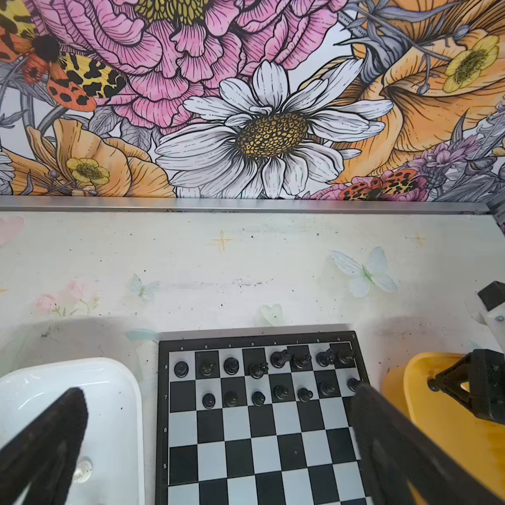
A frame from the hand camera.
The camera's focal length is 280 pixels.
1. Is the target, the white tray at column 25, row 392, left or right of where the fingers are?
Left
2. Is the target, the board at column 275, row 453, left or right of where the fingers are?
Right
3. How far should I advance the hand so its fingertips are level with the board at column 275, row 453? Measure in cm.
13.3 centimeters
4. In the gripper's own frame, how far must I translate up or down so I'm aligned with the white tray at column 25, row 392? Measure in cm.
Down by 19.5 centimeters
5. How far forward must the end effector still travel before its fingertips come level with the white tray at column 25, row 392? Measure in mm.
157 millimeters
